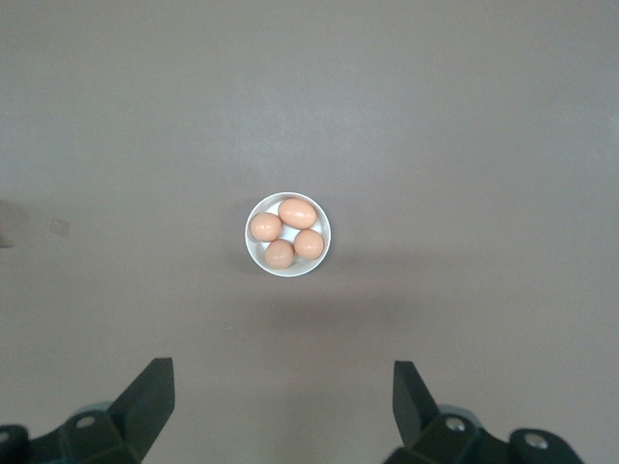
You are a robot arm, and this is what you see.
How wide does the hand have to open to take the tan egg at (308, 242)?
Something like 41mm.

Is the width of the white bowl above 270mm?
No

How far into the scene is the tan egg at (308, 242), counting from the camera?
The depth is 524mm.

